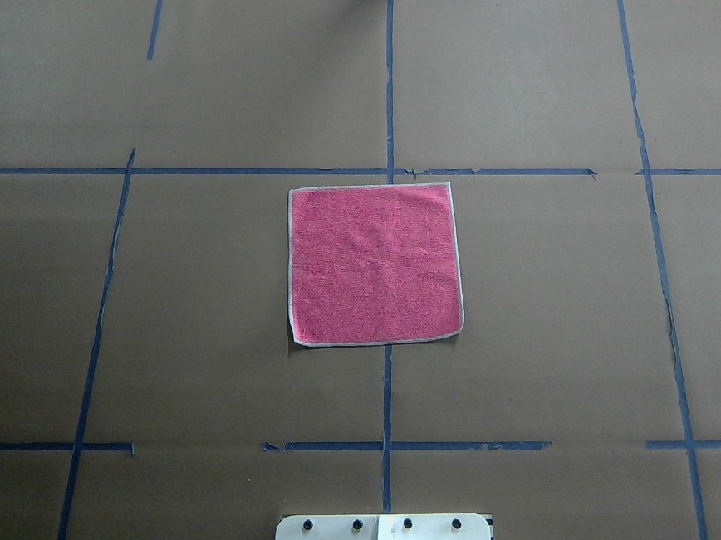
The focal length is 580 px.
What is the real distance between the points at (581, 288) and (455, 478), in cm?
31.5
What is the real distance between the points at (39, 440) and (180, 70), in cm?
58.4
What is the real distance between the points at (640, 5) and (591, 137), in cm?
28.8
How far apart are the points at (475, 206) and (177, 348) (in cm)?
47.3
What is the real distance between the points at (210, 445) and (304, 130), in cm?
48.4
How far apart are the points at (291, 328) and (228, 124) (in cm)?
35.5
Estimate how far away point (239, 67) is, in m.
0.968
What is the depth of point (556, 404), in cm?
77.7
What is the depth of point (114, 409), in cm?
76.7
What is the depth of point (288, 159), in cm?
90.2
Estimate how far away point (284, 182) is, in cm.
89.2
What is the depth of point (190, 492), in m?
0.733
